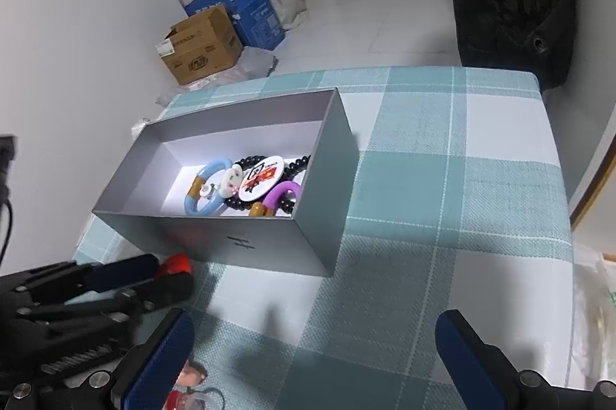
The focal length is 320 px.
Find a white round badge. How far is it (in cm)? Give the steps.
Position in the image: (263, 175)
Opposite edges: (240, 199), (281, 158)
Span in pixels = sqrt((281 - 240)^2 + (199 - 158)^2) = 58 px
Physical span ≈ 4.2 cm
Depth = focal length * physical span / span in pixels = 320 * 4.2 / 58 = 23.2 cm
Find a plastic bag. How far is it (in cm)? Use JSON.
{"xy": [255, 61], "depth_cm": 109.1}
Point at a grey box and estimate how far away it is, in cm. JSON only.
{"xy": [142, 202], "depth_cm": 24.8}
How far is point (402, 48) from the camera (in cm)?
102.4
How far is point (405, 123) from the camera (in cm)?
23.1
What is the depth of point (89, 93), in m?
0.823
